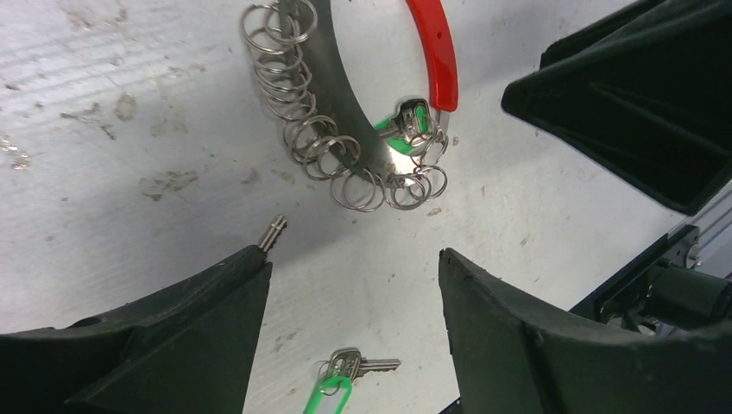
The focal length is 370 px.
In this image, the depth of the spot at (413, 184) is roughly 21.8cm.
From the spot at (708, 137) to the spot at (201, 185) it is 18.4cm.
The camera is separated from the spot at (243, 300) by 11.9cm.
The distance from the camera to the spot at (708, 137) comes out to 11.5cm.
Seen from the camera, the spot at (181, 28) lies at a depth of 14.5cm.
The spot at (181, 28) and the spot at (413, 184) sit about 13.6cm from each other.
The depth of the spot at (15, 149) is 12.9cm.
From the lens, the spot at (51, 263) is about 14.1cm away.
